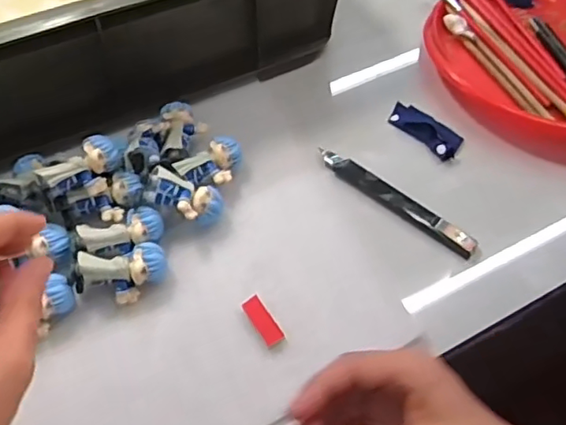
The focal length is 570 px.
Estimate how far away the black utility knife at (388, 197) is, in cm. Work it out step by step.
Edges: (319, 151), (475, 253)
Real size across the line of sight ≈ 14.4 cm
Apparent size = √((475 − 319)² + (253 − 151)²) = 186 px
Distance = focal length × real size / apparent size = 570 × 14.4 / 186 = 44.1 cm
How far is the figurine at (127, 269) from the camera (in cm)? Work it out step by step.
Edges: (76, 277), (168, 265)
Real size across the line of sight ≈ 6.3 cm
Apparent size = √((168 − 76)² + (277 − 265)²) = 93 px
Distance = focal length × real size / apparent size = 570 × 6.3 / 93 = 38.6 cm
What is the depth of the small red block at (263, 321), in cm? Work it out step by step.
Edges: (247, 299), (279, 345)
Real size across the line of sight ≈ 3.8 cm
Apparent size = √((279 − 247)² + (345 − 299)²) = 56 px
Distance = focal length × real size / apparent size = 570 × 3.8 / 56 = 38.7 cm
